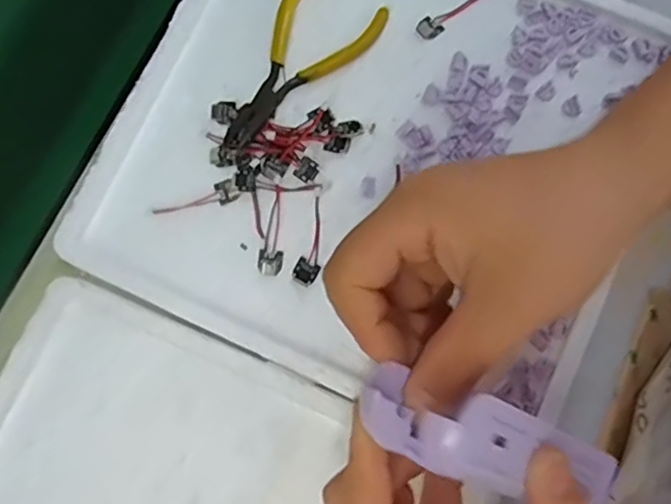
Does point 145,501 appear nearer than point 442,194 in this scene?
No

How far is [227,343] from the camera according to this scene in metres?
0.331

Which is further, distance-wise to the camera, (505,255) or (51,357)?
(51,357)

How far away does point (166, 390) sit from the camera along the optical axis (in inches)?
13.16

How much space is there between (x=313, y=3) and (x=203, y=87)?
7.9 centimetres

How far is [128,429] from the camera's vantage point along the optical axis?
0.336 m

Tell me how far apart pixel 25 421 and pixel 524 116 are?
0.303 metres

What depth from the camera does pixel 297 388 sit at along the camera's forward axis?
0.324 meters

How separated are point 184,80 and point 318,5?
8.6 centimetres

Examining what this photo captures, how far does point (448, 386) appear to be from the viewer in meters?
0.213

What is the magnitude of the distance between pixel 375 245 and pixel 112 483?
0.211 metres

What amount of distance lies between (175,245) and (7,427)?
0.121 m

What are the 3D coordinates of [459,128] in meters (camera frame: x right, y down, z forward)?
(0.067, -0.067, 0.335)

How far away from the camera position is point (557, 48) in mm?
337

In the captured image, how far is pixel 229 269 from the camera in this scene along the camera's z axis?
0.341 metres

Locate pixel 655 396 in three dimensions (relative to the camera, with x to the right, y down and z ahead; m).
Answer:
(0.157, 0.070, 0.307)

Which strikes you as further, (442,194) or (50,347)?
(50,347)

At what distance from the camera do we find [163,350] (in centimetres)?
33.3

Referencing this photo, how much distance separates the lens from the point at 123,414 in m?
0.336

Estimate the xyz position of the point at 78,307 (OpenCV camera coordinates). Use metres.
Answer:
(-0.132, 0.028, 0.339)

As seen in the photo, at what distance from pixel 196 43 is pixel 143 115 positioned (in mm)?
50
